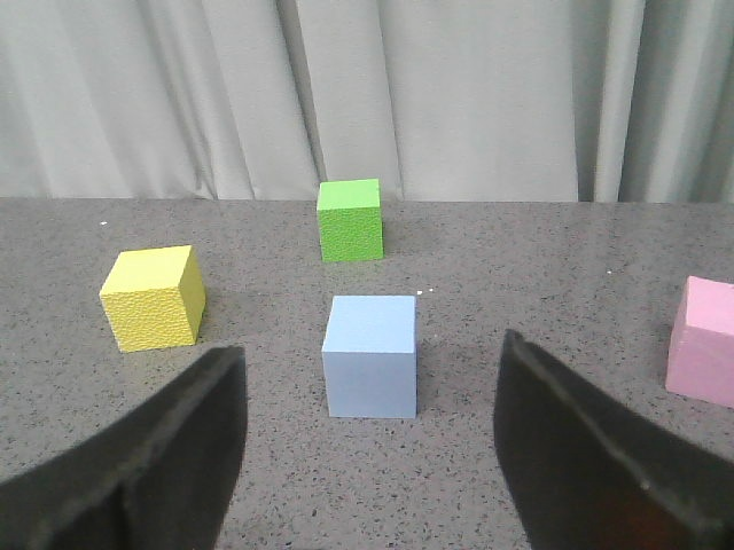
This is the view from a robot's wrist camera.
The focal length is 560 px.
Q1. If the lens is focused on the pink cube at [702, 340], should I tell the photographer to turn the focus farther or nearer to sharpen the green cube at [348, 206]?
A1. farther

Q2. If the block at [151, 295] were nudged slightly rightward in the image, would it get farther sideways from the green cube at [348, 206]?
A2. no

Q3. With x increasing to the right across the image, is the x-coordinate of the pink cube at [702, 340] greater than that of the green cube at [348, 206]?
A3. yes

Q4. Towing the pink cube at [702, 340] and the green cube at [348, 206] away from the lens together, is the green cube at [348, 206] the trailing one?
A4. no

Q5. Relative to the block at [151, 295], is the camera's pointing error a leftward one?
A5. no

